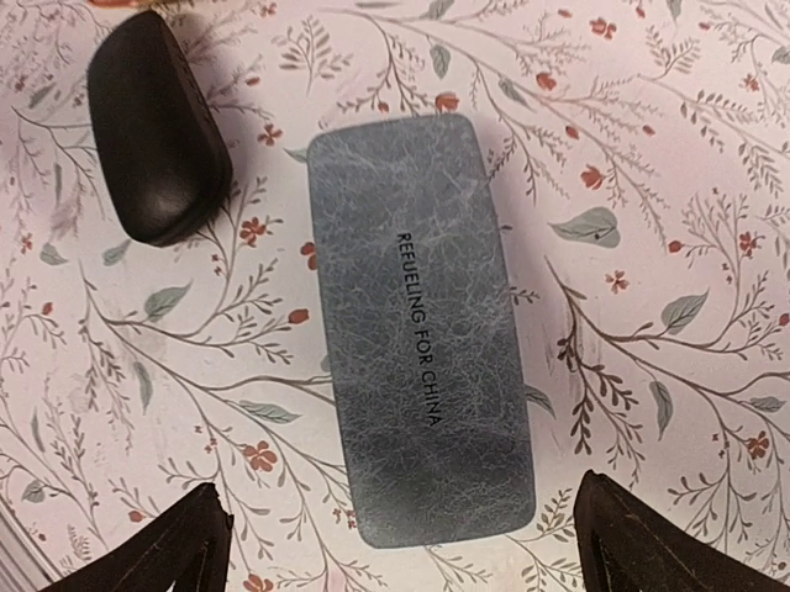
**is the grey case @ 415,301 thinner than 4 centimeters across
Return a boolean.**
False

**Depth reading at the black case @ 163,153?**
About 16.0 centimeters

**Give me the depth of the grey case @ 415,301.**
About 14.2 centimeters

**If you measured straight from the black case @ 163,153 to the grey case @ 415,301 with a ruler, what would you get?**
About 12.9 centimeters

